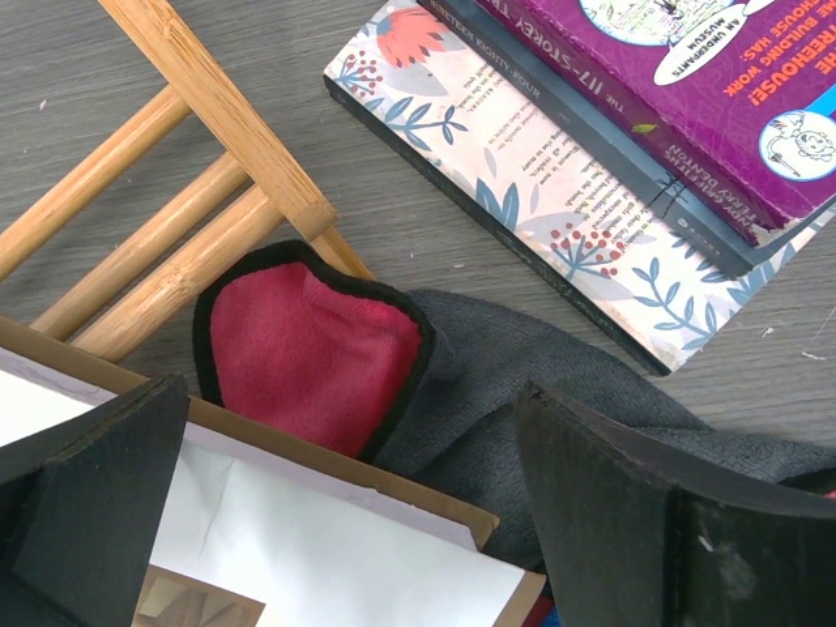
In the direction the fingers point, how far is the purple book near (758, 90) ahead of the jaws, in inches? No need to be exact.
3 in.
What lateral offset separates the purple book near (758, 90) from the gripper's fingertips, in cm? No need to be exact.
13 cm to the right.
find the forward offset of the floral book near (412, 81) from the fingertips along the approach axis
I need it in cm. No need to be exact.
16 cm.
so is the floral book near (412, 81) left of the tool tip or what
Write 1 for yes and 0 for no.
0
